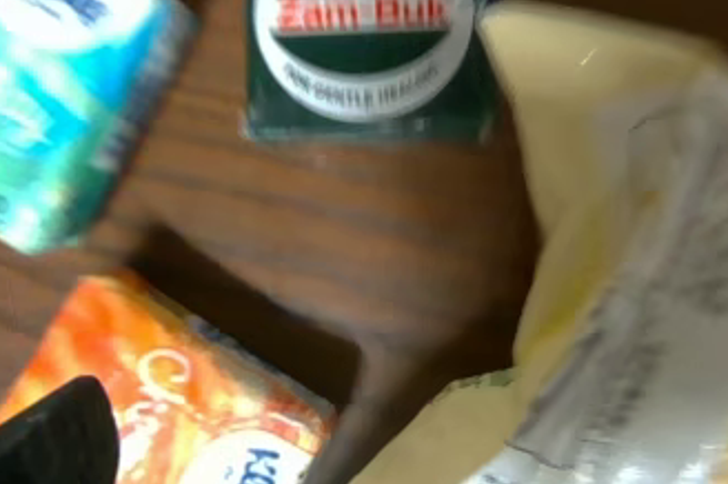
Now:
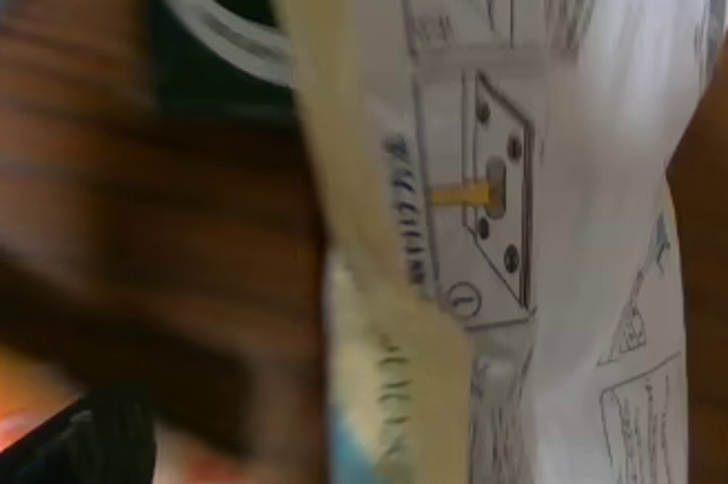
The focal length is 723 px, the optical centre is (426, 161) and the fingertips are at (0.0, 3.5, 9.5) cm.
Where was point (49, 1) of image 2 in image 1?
[205, 61]
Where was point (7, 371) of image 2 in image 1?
[165, 319]
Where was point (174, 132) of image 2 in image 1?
[293, 155]
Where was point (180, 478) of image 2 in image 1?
[264, 404]
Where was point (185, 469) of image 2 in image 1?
[270, 399]
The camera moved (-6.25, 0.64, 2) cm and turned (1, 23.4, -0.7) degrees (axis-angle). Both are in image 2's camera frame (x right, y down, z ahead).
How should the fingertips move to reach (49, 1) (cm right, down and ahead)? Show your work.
In image 1: (205, 61)
Lens distortion: small
Without the rotation = (205, 61) rotated by (-1, -23.4, 0.7) degrees = (-186, 45)
Disparity in x = -186 - 49 = -235 px
Pixels from centre = -186 - 426 = -612 px
Depth = (focal length * move right - pixels from centre * move ahead) / disparity = (723 * (-6.25) - (-612) * 2) / (-235) = (-4518.75 - (-1224)) / (-235) = -3294.75 / (-235) = 14.0 cm
Right of the camera = (x - centre x) * depth / focal length = (49 - 426) * 14.0 / 723 = -7.3 cm
Down from the camera = (y - centre y) * depth / focal length = (1 - 161) * 14.0 / 723 = -3.1 cm
From the fingertips = (right, down, depth) - fingertips = (-7.3, -3.1, 14.0) - (0.0, 3.5, 9.5) = (-7.3, -6.6, 4.5) cm
Between the fingers? no
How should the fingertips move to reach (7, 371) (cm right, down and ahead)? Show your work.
In image 1: (165, 319)
Lens distortion: small
Without the rotation = (165, 319) rotated by (-1, -23.4, 0.7) degrees = (-260, 375)
Disparity in x = -260 - 7 = -267 px
Pixels from centre = -260 - 426 = -686 px
Depth = (focal length * move right - pixels from centre * move ahead) / disparity = (723 * (-6.25) - (-686) * 2) / (-267) = (-4518.75 - (-1372)) / (-267) = -3146.75 / (-267) = 11.8 cm
Right of the camera = (x - centre x) * depth / focal length = (7 - 426) * 11.8 / 723 = -6.8 cm
Down from the camera = (y - centre y) * depth / focal length = (371 - 161) * 11.8 / 723 = 3.4 cm
From the fingertips = (right, down, depth) - fingertips = (-6.8, 3.4, 11.8) - (0.0, 3.5, 9.5) = (-6.8, -0.1, 2.3) cm
Between the fingers? no
